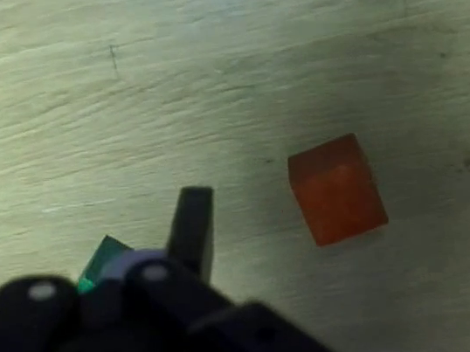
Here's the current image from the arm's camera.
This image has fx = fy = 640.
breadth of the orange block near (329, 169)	0.04 meters
